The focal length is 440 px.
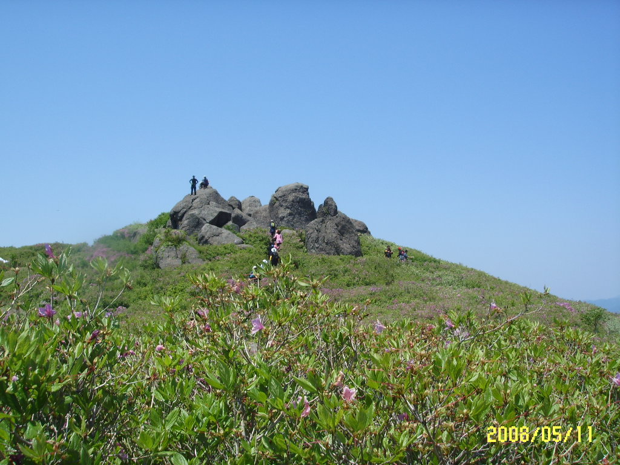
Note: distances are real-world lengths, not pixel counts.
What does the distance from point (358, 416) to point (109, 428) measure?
5.00ft

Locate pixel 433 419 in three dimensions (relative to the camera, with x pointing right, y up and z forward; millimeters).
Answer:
(641, -970, 2270)

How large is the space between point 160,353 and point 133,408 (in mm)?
561

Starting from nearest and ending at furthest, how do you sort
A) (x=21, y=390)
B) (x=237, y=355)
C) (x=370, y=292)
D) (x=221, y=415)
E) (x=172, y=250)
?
(x=21, y=390)
(x=221, y=415)
(x=237, y=355)
(x=370, y=292)
(x=172, y=250)

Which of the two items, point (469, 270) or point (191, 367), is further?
point (469, 270)

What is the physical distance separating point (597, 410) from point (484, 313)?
12751mm

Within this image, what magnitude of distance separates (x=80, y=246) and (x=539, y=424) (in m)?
28.1

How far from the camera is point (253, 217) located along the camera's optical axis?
34.8 meters

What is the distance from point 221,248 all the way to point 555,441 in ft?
77.3

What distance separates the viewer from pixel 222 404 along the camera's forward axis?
259 centimetres

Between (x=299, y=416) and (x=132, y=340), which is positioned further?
(x=132, y=340)

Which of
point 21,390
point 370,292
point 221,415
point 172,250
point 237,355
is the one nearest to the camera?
point 21,390

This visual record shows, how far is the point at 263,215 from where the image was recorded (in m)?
34.1

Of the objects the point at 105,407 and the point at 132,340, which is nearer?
the point at 105,407

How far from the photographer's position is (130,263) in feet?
76.7

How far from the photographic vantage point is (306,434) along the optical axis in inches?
90.4

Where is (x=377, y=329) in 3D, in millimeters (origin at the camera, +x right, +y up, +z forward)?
(604, -863, 3920)

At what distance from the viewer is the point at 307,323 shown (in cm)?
408

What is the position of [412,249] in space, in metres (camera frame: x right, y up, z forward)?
(7.47, -1.26, 32.09)

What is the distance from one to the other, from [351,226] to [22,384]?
2491cm

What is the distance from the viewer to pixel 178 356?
3156 millimetres

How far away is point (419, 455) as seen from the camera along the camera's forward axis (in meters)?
2.44

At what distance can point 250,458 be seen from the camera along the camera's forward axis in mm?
2328
